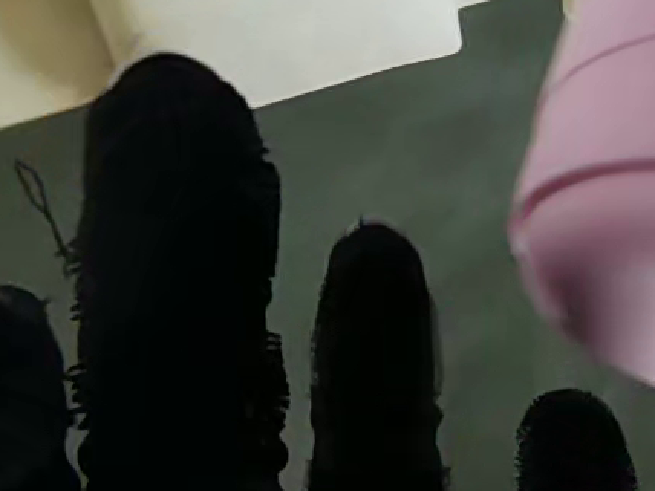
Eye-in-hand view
Q1. Measure how far the spot at pixel (640, 389) and the spot at pixel (447, 347) are from each other. Measure in mm. Return JSON.
A1. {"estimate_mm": 198}

Q2. distance camera the spot at pixel (363, 5)
Measure in mm. Return JSON.
A2. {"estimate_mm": 697}

Q3. Check which of the spot at pixel (464, 97) and the spot at pixel (210, 3) is farther from the camera. Return JSON.
A3. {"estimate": "spot at pixel (464, 97)"}

Q4. What's farther from the viewpoint: the spot at pixel (452, 314) or the spot at pixel (149, 35)? Return JSON.
A4. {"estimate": "spot at pixel (452, 314)"}

